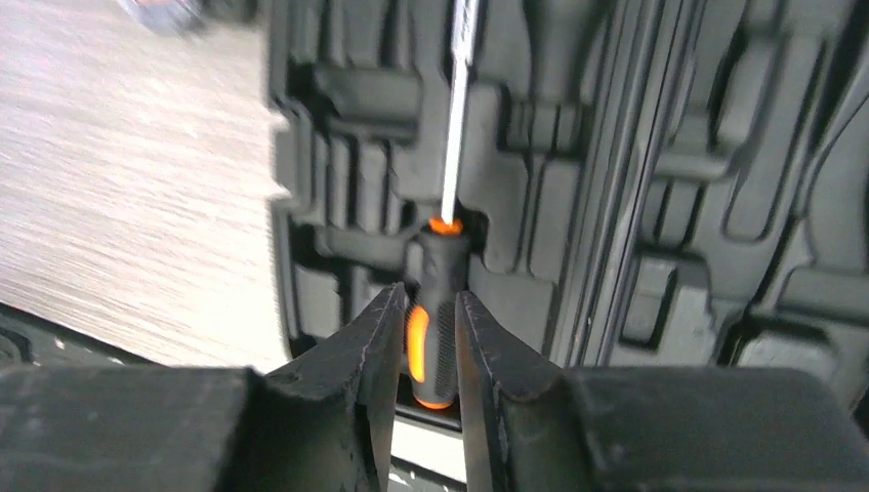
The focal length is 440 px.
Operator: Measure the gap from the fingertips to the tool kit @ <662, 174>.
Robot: 0.11 m
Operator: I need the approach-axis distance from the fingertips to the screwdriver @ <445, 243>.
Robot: 0.04 m
